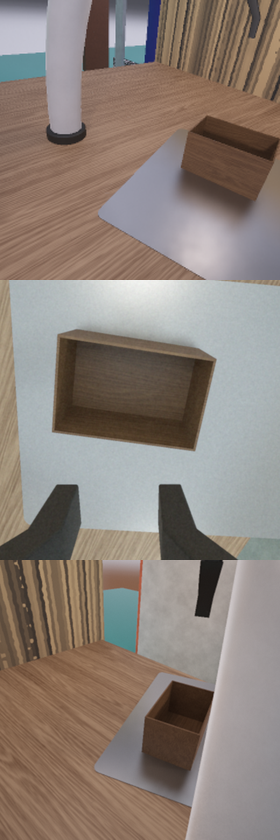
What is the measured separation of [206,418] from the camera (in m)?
0.38

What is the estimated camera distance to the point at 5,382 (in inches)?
14.31

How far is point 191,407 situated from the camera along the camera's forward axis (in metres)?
0.33

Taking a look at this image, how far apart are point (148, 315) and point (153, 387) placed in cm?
8.5

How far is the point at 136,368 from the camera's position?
0.35 meters

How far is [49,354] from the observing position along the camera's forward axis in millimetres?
350

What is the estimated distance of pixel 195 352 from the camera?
292mm

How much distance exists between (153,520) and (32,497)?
17.7cm

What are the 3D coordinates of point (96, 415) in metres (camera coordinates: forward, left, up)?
(0.348, 0.051, 0.005)

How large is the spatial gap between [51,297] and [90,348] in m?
0.07

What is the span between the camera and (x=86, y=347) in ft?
1.13

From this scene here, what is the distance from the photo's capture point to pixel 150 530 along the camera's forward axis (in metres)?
0.44

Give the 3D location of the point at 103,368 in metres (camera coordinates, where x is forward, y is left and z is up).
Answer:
(0.353, 0.044, 0.062)

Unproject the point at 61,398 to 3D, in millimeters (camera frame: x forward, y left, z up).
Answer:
(302, 81, 22)

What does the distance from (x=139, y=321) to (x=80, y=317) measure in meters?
0.07

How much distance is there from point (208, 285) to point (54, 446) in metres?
0.28

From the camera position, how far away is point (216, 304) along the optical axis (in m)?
0.33
